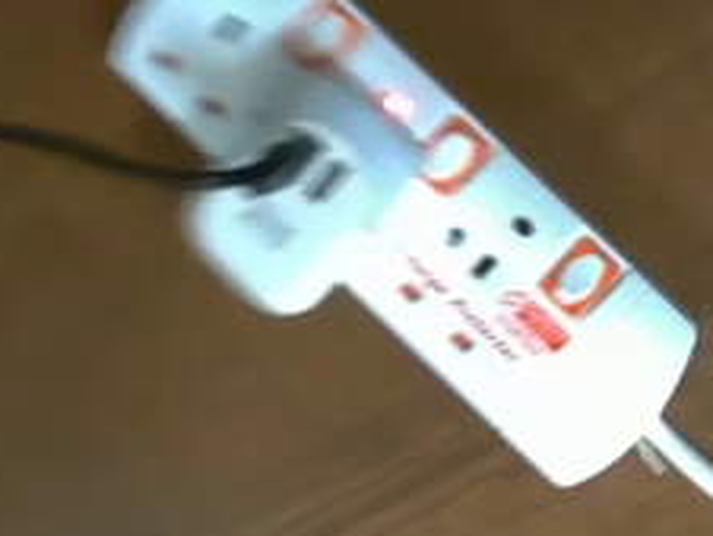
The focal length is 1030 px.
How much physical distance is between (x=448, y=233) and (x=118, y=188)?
0.129 meters

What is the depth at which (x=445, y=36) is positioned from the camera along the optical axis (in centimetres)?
33.5

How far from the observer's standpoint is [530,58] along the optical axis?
0.330 metres

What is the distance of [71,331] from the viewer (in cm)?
39.0

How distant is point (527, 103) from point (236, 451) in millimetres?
165

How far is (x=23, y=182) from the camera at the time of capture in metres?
0.383

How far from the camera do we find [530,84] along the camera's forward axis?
1.087ft

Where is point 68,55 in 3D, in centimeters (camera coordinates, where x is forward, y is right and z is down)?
(36.9, -10.4, -7.6)

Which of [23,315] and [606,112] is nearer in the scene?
[606,112]

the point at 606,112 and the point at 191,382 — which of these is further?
the point at 191,382

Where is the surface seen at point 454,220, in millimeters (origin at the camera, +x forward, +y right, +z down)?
(318, 30, -14)

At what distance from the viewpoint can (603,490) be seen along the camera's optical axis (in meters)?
0.351

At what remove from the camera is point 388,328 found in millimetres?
359

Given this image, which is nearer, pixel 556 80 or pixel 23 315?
pixel 556 80

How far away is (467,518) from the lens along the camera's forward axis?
36.6cm

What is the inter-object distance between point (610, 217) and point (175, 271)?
0.505ft

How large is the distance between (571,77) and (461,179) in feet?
0.165

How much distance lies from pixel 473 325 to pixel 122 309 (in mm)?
138

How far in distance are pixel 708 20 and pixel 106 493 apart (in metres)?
0.276

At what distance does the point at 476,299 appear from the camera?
0.322 meters

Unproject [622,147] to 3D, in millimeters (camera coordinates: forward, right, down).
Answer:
(329, 84, -38)
